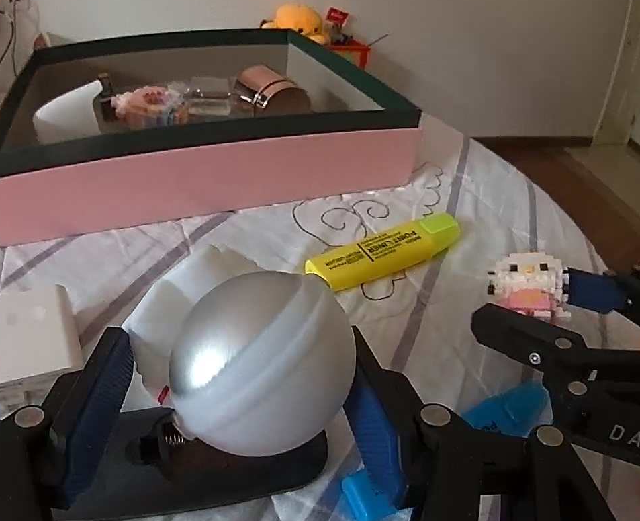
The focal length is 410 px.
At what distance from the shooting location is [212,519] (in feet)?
0.391

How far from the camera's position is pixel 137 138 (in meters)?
0.191

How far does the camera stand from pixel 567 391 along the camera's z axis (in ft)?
0.385

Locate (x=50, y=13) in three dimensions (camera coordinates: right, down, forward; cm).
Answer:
(-75.5, -72.9, 86.3)

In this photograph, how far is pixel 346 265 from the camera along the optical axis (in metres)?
0.211

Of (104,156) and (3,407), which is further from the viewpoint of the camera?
(104,156)

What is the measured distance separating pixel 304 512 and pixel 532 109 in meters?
2.527

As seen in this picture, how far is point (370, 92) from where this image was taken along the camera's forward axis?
1.013 feet

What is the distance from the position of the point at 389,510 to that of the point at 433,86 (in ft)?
6.051

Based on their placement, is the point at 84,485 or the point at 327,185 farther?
the point at 327,185

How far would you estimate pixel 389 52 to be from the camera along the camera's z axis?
1.486 m

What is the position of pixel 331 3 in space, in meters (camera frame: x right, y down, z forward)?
(0.082, -0.887, 1.254)

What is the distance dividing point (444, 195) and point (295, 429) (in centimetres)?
24.6

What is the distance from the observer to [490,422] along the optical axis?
154mm

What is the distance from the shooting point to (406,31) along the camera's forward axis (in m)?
1.451

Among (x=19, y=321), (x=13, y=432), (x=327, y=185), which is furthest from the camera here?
(x=327, y=185)

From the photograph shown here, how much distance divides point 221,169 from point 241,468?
0.520 ft

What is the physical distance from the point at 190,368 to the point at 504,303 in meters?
0.145

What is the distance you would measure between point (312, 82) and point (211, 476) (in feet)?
1.197

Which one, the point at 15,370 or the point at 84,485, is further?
the point at 15,370

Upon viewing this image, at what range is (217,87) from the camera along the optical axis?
321mm

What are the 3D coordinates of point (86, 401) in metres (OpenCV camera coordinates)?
(-0.048, 0.032, 0.075)

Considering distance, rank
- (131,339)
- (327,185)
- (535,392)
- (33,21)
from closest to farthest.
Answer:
(131,339) < (535,392) < (327,185) < (33,21)
